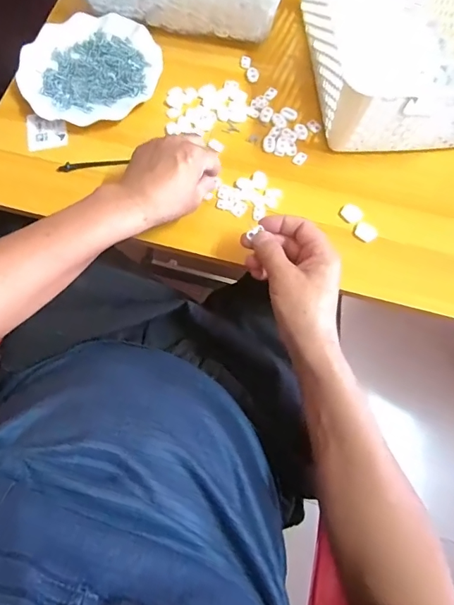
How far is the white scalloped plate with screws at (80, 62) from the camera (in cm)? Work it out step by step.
Endpoints: (16, 69), (162, 69)
Physical span ~ 19.3 cm
Span in the image = 162 - 16 = 146 px
Focal length ~ 420 px
Distance = focal length * physical span / span in the image = 420 * 19.3 / 146 = 55.5 cm
